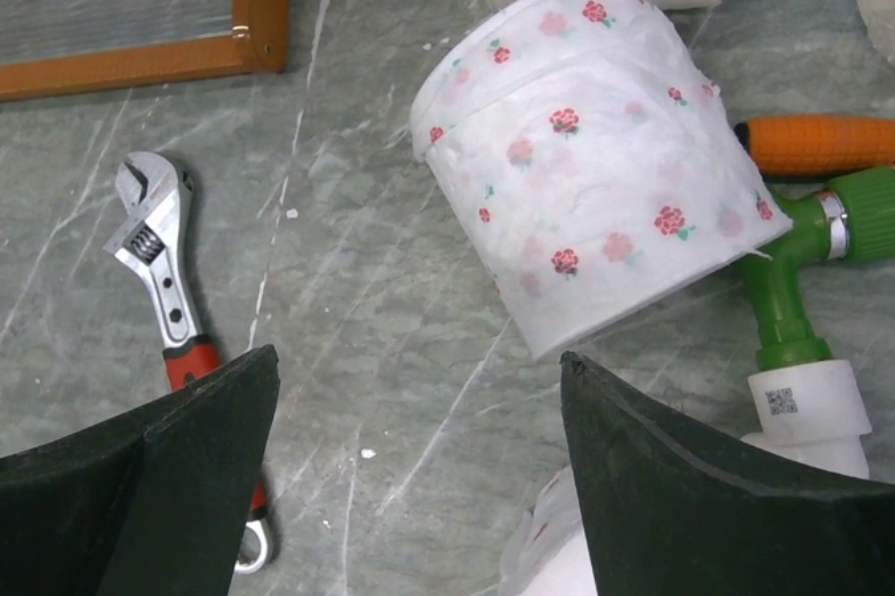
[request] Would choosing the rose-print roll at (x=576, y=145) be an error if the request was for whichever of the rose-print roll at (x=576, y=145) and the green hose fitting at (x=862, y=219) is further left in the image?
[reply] no
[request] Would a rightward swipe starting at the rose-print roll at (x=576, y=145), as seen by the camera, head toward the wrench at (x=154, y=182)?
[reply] no
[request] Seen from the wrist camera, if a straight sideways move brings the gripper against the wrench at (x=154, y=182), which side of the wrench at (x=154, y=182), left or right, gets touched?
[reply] right
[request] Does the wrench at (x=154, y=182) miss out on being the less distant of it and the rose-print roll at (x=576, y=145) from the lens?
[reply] yes
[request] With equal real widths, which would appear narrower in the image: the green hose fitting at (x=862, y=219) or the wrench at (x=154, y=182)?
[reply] the wrench
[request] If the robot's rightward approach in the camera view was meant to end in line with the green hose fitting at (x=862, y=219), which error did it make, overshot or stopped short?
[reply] stopped short
